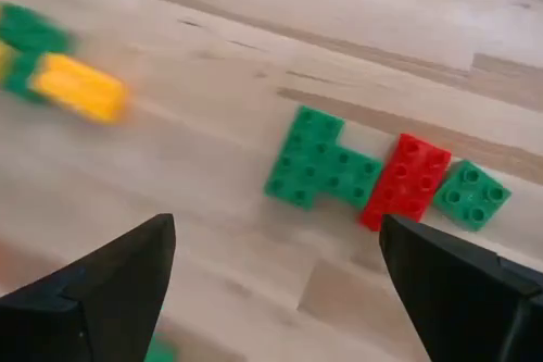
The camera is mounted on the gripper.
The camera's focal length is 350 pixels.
1. Suppose a half-photo thumbnail must include the green block at pixel (472, 195). Which half, left or right, should it show?
right
2. Would the NumPy slice img[:, :img.shape[1] // 2] include the yellow block at pixel (84, 89)?
yes
3. Viewed upside down, would the yellow block at pixel (84, 89) look higher in the photo than the green block at pixel (472, 195)?
no
4. Turning the picture a quarter turn clockwise, is the yellow block at pixel (84, 89) then below or above the green block at pixel (472, 195)?
above
